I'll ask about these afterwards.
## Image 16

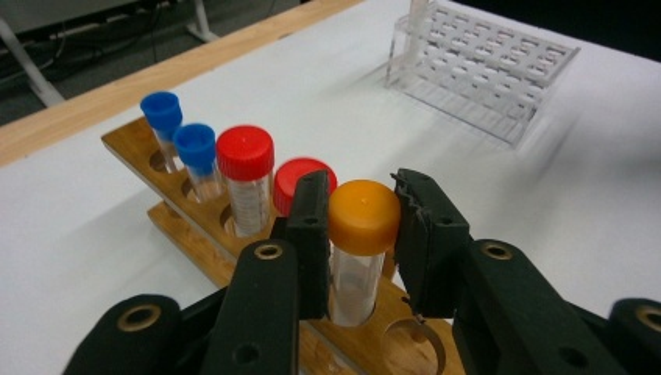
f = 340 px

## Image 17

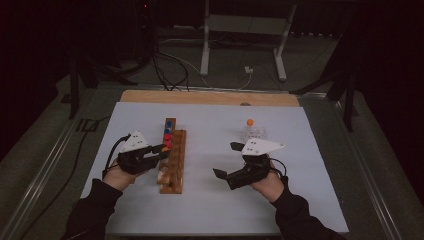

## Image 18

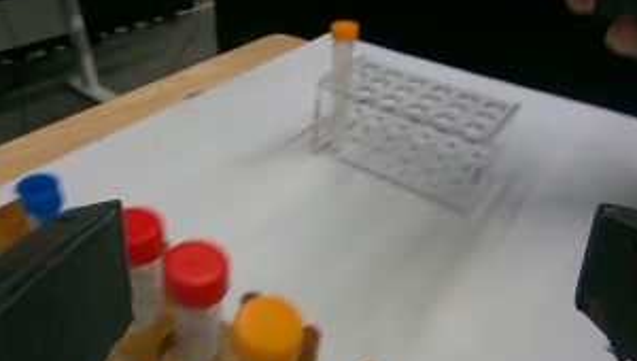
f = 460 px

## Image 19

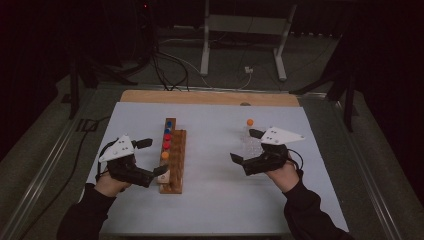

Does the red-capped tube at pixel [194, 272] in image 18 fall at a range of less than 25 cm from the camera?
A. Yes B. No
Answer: A
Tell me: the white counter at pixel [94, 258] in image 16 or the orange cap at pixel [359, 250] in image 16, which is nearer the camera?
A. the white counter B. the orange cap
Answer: B
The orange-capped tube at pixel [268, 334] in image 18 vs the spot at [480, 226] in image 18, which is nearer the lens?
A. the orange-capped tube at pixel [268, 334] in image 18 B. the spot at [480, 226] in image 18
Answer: A
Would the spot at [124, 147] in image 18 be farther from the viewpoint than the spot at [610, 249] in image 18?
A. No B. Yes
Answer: B
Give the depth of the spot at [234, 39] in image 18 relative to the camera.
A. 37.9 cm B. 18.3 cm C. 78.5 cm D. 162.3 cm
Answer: D
